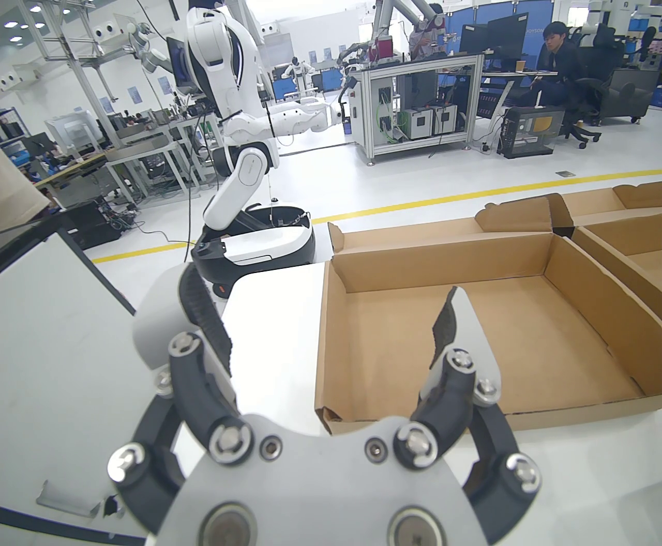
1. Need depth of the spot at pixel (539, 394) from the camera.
23 centimetres.
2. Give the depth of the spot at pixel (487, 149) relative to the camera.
265 centimetres.
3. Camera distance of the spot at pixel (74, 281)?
40 centimetres.
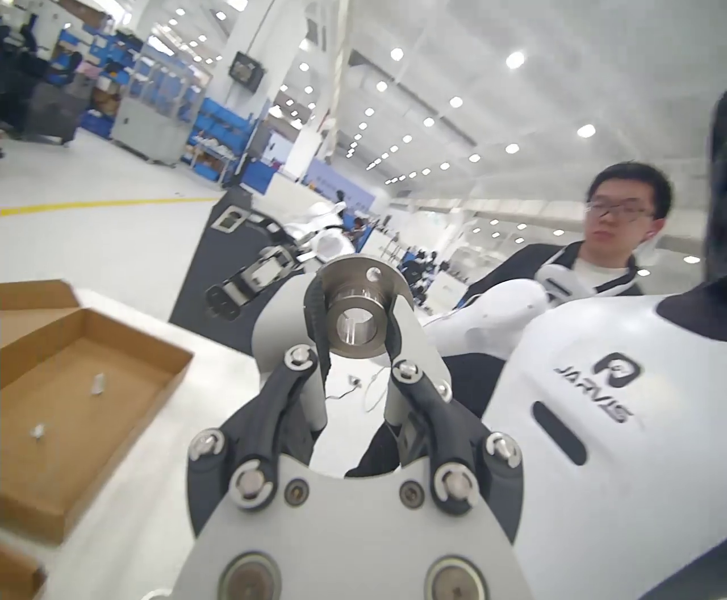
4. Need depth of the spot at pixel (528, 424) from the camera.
28 centimetres.
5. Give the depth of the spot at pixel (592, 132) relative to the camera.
387 centimetres.
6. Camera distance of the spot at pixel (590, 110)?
355 centimetres.
